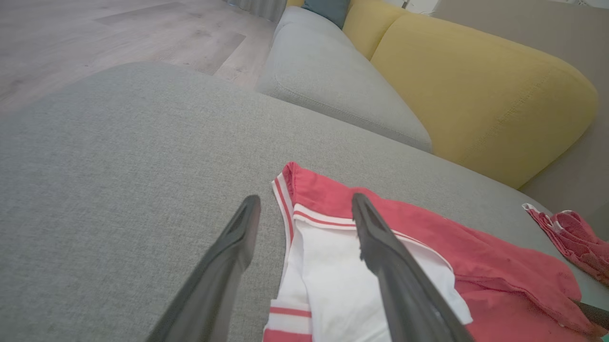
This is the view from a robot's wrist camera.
farther of the spot at pixel (405, 105) and the spot at pixel (133, 269) ... the spot at pixel (405, 105)
which nearer the yellow cushion seen at (476, 85) vs the white sleeve seen at (333, 285) ... the white sleeve
range to the spot at pixel (154, 314) ... 13.9 cm
the spot at pixel (82, 285) distance from viewpoint ... 13.4 cm
front-most of the spot at pixel (256, 35), the spot at pixel (205, 99) ... the spot at pixel (205, 99)
